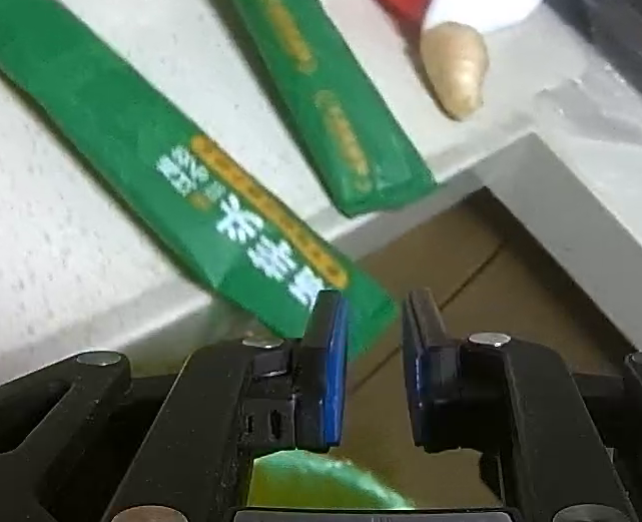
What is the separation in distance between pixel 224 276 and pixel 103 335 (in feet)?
0.152

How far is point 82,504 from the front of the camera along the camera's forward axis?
7.9 centimetres

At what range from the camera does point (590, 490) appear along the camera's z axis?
2.70 inches

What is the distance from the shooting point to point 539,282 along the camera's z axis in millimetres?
484

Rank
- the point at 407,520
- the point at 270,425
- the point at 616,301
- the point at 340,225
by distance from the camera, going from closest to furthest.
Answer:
the point at 407,520, the point at 270,425, the point at 340,225, the point at 616,301

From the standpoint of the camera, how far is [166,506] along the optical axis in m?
0.069

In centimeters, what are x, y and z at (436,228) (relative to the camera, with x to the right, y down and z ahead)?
(8.0, -2.2, 51.9)

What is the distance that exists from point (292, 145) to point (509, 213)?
0.661 ft

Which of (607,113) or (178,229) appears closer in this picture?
(178,229)

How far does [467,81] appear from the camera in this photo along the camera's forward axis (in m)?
0.394

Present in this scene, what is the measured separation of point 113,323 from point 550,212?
0.961 feet

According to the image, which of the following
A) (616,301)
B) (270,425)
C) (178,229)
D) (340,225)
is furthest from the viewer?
(616,301)

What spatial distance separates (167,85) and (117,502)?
0.273 m

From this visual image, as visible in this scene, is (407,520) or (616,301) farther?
(616,301)

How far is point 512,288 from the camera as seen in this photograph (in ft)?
1.642

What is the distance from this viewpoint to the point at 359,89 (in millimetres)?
334

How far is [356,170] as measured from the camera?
1.051 ft

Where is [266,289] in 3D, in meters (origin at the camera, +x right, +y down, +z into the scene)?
(-0.018, 0.010, 0.257)

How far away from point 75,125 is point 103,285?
0.060 m

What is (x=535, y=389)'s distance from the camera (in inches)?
3.64

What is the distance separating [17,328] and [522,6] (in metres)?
0.443

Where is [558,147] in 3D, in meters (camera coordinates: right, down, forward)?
(0.144, -0.066, 0.436)
